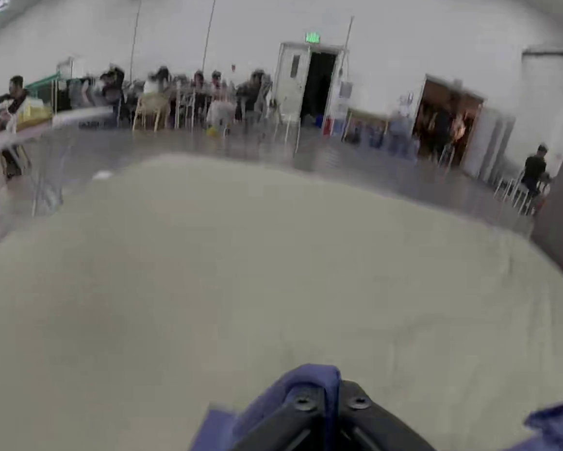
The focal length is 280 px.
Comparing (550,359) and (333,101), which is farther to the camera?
(333,101)

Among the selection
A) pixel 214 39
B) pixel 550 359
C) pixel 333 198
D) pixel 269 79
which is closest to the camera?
pixel 550 359

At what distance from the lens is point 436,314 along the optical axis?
19.61 inches

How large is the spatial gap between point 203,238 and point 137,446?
0.486m

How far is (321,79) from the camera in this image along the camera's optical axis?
6.323m

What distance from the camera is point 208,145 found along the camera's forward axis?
3.899 meters

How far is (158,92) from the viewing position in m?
4.386

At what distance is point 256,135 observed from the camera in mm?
4800

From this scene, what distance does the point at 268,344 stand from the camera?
408 mm

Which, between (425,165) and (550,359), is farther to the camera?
(425,165)

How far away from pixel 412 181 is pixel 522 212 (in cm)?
252.0

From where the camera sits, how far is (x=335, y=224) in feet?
2.690

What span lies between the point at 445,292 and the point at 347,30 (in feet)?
22.739

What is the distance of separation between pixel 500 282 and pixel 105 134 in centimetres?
589.6

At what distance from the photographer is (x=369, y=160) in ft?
15.407

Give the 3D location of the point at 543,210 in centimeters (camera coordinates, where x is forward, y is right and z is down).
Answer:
(96.2, 129.4, -12.9)

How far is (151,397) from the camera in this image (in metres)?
0.300

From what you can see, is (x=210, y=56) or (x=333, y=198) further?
(x=210, y=56)

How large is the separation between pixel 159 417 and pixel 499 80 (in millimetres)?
8260

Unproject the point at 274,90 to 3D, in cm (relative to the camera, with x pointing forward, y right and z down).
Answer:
(645.5, -26.5, -335.6)

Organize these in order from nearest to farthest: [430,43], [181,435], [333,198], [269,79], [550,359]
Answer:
1. [181,435]
2. [550,359]
3. [333,198]
4. [269,79]
5. [430,43]

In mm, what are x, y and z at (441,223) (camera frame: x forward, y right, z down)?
(976, 633, -21)

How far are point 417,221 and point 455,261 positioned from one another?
26.6cm
